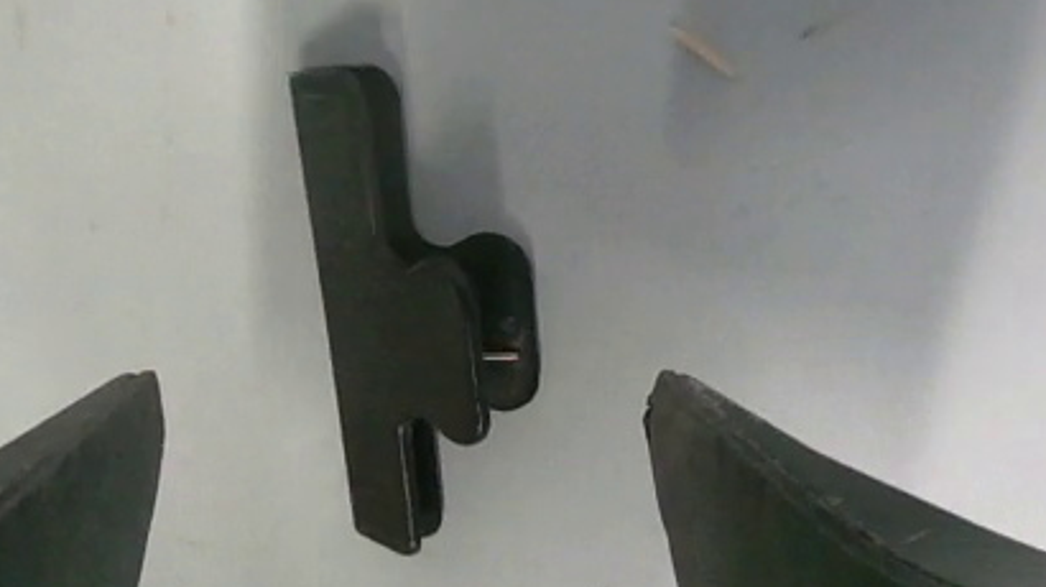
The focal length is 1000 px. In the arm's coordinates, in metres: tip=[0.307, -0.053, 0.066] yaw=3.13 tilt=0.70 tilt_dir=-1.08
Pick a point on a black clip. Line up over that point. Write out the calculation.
Black clip: at (409, 312)
Spot straight below the gripper: (483, 320)
Gap right in the picture ≈ -0.016 m
Gap up in the picture ≈ 0.000 m
Picture right, in the arm's axes = (cos(yaw), sin(yaw)) = (cos(3.13), sin(3.13)) = (-1.000, 0.012)
Picture up, in the arm's axes = (-sin(yaw), cos(yaw)) = (-0.012, -1.000)
Move = gap right * picture right + gap up * picture up = -0.016 * (-1.000, 0.012) + 0.000 * (-0.012, -1.000) = (0.016, 0.000) m
New position = tip + move = (0.307, -0.053) + (0.016, 0.000) = (0.323, -0.053) m
Length of the move = sqrt(0.016^2 + 0.000^2) = 0.016 m
Already lined up (within 0.02 m)? 0.016 < 0.02, so yes
